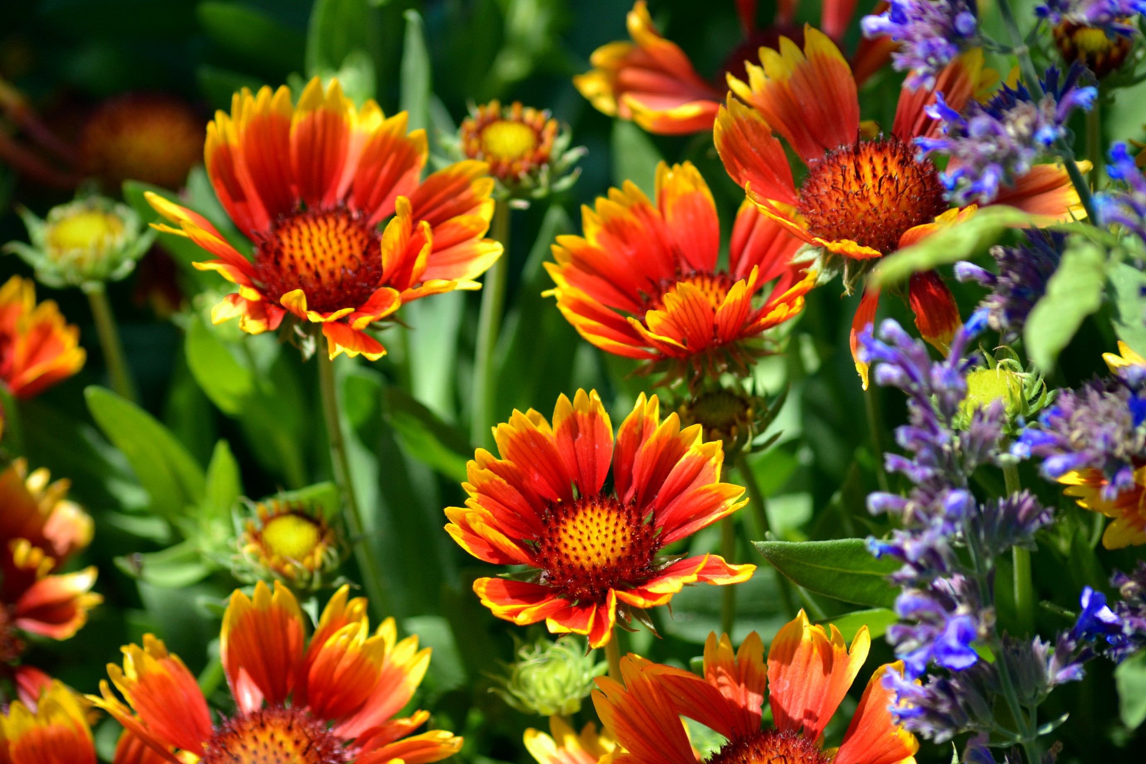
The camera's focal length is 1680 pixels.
**Question:** So how far away from us is the gazania-like bloom at (862,168) in this picture?
**Answer:** 32.7 cm

**Question:** camera to the pollen-covered disc floret at (870,194) distance pls
**Answer:** 32.0 cm

**Question:** Estimate the distance that separates the surface at (852,202) and the pollen-covered disc floret at (870,194).
**Answer:** 0.4 cm

